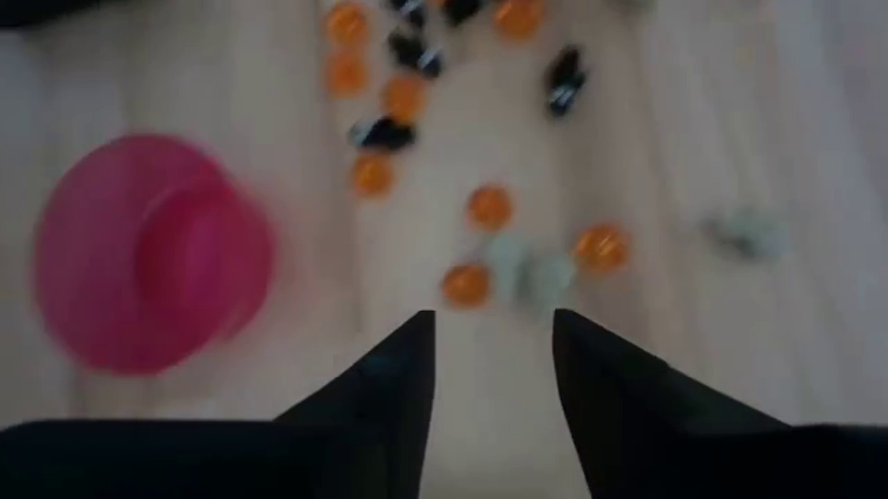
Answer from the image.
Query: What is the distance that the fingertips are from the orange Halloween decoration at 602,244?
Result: 0.133 m
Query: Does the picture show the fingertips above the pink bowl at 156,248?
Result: no
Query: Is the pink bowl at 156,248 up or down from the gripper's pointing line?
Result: down
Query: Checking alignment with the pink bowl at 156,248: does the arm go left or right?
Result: left
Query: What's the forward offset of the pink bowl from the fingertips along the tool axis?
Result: 0.150 m
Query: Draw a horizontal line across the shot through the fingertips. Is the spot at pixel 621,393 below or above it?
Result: below
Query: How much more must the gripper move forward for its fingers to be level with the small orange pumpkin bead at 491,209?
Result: 0.135 m
